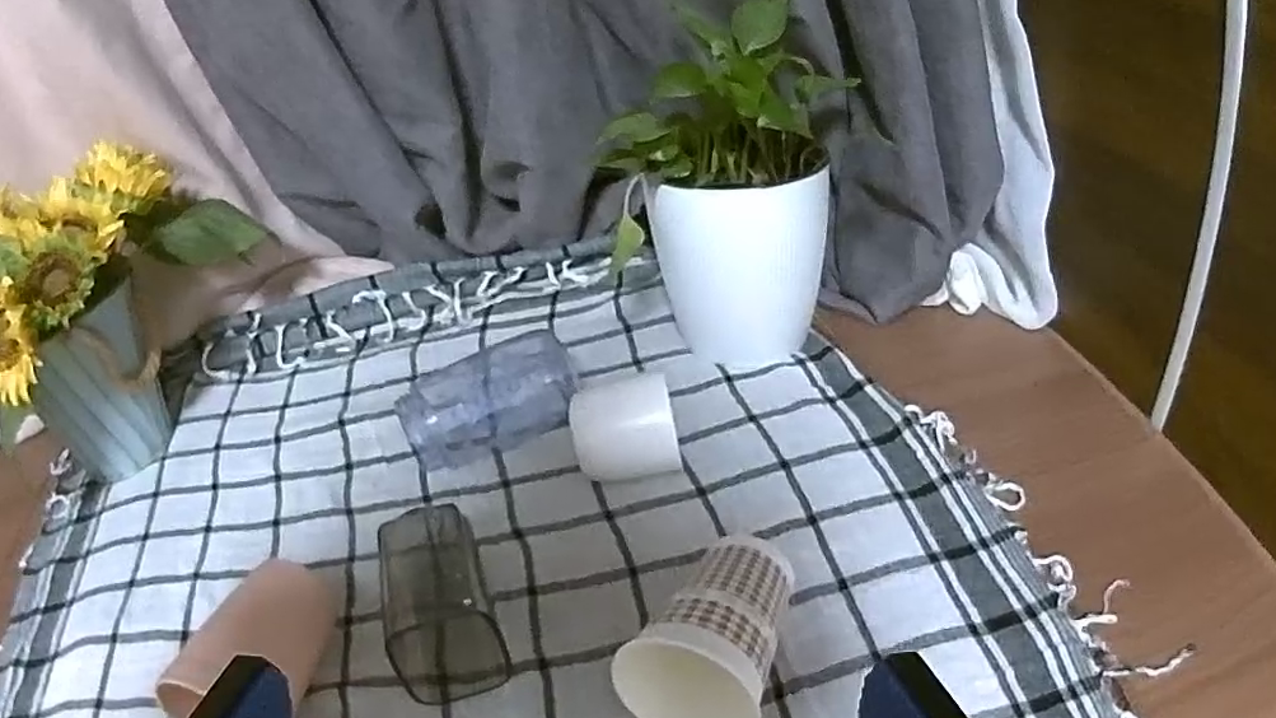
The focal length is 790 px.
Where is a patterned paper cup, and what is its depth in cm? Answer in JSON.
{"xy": [707, 640], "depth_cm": 33.3}
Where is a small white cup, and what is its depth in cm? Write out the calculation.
Pixel: (624, 429)
Endpoints: (572, 437), (675, 418)
Size in pixels = sqrt((675 - 572)^2 + (437 - 418)^2) = 105 px
Real size: about 6.6 cm
Depth = focal length * real size / size in pixels = 790 * 6.6 / 105 = 49.7 cm
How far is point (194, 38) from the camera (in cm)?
58.1
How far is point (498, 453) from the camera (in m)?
0.568
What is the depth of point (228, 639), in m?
0.378
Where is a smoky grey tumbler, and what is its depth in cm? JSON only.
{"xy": [440, 600], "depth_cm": 44.0}
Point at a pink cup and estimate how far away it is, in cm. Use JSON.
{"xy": [249, 635], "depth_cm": 38.5}
